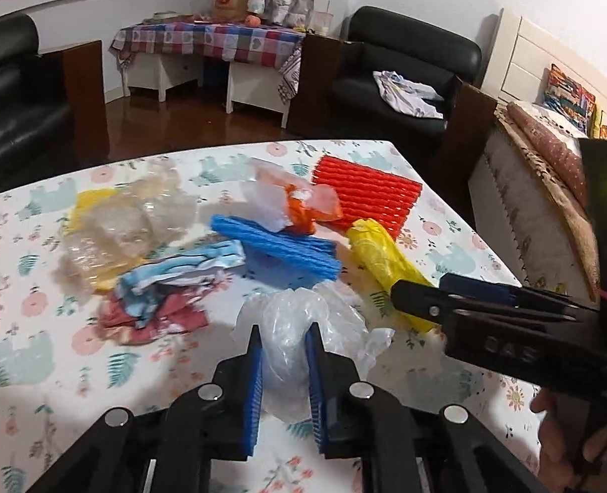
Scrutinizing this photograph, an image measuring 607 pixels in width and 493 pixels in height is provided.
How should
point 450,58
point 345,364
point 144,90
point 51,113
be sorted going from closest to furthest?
point 345,364 < point 51,113 < point 450,58 < point 144,90

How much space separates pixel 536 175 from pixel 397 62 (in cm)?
117.0

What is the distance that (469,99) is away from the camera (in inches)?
41.55

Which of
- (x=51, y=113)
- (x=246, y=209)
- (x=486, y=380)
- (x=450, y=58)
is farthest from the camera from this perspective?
(x=450, y=58)

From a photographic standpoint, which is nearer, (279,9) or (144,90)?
(279,9)

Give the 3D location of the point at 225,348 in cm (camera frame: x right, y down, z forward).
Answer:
(-4.5, 5.9, 16.8)

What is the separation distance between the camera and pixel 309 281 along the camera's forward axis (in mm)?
216

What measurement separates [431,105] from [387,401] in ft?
5.001

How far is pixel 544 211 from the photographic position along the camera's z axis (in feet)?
1.920

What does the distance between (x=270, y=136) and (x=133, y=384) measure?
1.504 metres

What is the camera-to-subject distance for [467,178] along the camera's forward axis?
4.149 ft

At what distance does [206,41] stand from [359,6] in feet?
3.258

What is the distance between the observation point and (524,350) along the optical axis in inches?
3.48

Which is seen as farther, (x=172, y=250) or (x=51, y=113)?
(x=51, y=113)

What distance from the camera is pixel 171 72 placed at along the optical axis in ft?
5.404

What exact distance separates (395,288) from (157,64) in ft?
6.645

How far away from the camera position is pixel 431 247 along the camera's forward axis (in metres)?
0.274

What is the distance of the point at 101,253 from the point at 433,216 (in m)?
0.302

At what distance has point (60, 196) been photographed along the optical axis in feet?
0.712

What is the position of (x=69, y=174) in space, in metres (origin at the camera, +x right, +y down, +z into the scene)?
(-0.230, -0.074, 0.233)

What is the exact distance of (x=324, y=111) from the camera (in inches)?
53.92

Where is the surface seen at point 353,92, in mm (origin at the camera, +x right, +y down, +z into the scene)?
(232, -692, 1250)

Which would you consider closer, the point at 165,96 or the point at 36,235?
the point at 36,235
